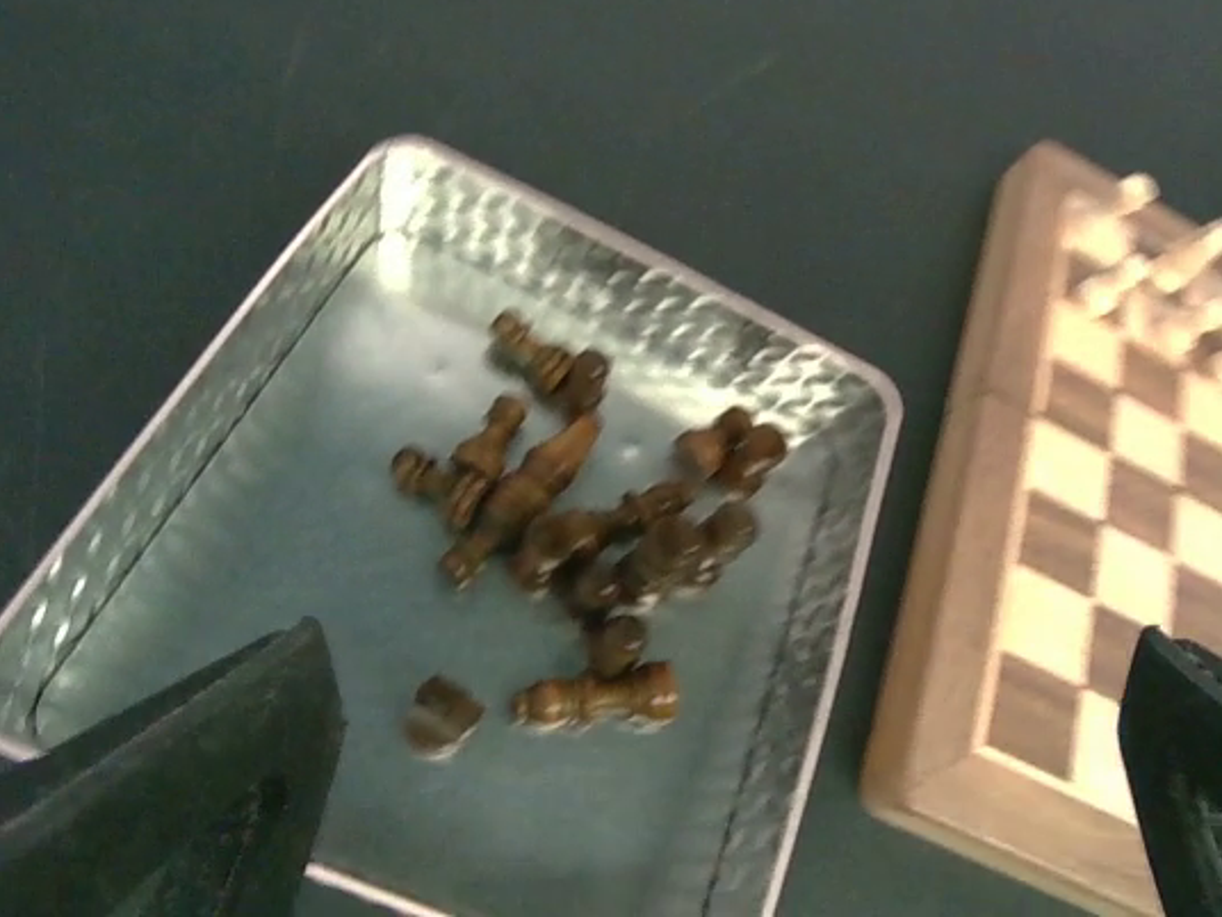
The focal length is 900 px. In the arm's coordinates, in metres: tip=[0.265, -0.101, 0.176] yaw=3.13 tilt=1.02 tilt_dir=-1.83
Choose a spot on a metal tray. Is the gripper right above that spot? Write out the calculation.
Metal tray: pixel (251, 516)
Where the gripper would land: (501, 802)
Offset right in the image ≈ -0.075 m
Offset up in the image ≈ 0.066 m
Image right, in the arm's axes = (cos(yaw), sin(yaw)) = (cos(3.13), sin(3.13)) = (-1.000, 0.012)
Image up, in the arm's axes = (-sin(yaw), cos(yaw)) = (-0.012, -1.000)
Move = offset right × image right + offset up × image up = -0.075 × (-1.000, 0.012) + 0.066 × (-0.012, -1.000) = (0.074, -0.067) m
New position = tip + move = (0.265, -0.101) + (0.074, -0.067) = (0.339, -0.168) m
Length of the move = √(0.074² + (-0.067)²) = 0.100 m
Lined up (within 0.02 m)? 0.100 ≥ 0.02, so no
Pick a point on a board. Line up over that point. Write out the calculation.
Board: pixel (1113, 496)
Where the gripper would land: (501, 802)
Offset right in the image ≈ 0.198 m
Offset up in the image ≈ 0.104 m
Image right, in the arm's axes = (cos(yaw), sin(yaw)) = (cos(3.13), sin(3.13)) = (-1.000, 0.012)
Image up, in the arm's axes = (-sin(yaw), cos(yaw)) = (-0.012, -1.000)
Move = offset right × image right + offset up × image up = 0.198 × (-1.000, 0.012) + 0.104 × (-0.012, -1.000) = (-0.199, -0.102) m
New position = tip + move = (0.265, -0.101) + (-0.199, -0.102) = (0.066, -0.203) m
Length of the move = √((-0.199)² + (-0.102)²) = 0.224 m
Lined up already (within 0.02 m)? 0.224 ≥ 0.02, so no
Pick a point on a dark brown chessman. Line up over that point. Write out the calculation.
Dark brown chessman: pixel (550, 466)
Where the gripper would land: (501, 802)
Offset right in the image ≈ 0.000 m
Offset up in the image ≈ 0.086 m
Image right, in the arm's axes = (cos(yaw), sin(yaw)) = (cos(3.13), sin(3.13)) = (-1.000, 0.012)
Image up, in the arm's axes = (-sin(yaw), cos(yaw)) = (-0.012, -1.000)
Move = offset right × image right + offset up × image up = 0.000 × (-1.000, 0.012) + 0.086 × (-0.012, -1.000) = (-0.001, -0.086) m
New position = tip + move = (0.265, -0.101) + (-0.001, -0.086) = (0.264, -0.187) m
Length of the move = √((-0.001)² + (-0.086)²) = 0.086 m
Lined up already (within 0.02 m)? 0.086 ≥ 0.02, so no
